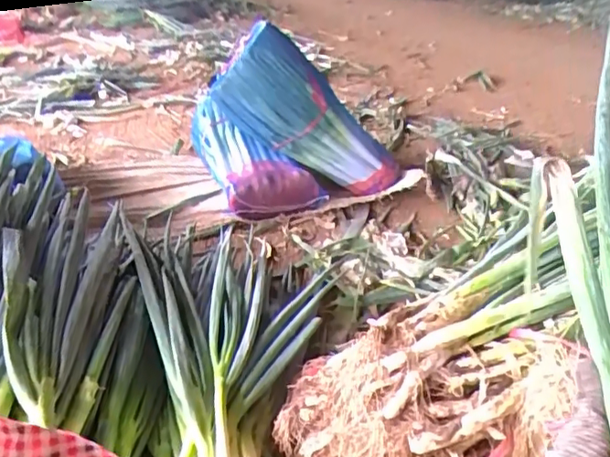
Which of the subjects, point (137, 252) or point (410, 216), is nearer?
point (137, 252)

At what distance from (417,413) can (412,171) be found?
1099 millimetres

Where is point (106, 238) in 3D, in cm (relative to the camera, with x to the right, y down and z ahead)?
(-42.0, 2.0, 117.2)

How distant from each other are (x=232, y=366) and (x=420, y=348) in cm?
32.4

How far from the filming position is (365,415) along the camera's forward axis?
2.537ft

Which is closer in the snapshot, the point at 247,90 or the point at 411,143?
the point at 247,90

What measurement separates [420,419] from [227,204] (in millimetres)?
953

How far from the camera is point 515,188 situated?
1814 millimetres

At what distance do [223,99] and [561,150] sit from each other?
1.827m

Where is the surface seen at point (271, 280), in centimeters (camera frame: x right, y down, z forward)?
(-8.3, 12.6, 135.0)

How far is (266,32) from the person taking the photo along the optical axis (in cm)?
138.8

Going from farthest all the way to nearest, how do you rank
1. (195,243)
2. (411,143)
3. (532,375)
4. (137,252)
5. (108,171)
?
(411,143), (108,171), (195,243), (137,252), (532,375)

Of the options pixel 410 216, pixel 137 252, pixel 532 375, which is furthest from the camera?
pixel 410 216

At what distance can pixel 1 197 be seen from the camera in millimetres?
1080

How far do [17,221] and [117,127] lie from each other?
4.657 ft

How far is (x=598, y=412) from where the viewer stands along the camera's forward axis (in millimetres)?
306

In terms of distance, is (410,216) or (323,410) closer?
(323,410)

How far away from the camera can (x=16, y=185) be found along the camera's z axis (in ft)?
3.786

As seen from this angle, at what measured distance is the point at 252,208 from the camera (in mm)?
1518

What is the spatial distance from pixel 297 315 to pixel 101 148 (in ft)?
4.159

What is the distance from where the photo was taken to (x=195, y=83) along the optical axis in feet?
8.603

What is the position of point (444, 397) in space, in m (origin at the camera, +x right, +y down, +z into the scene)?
(0.195, 0.237, 0.778)

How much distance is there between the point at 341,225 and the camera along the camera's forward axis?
63.58 inches
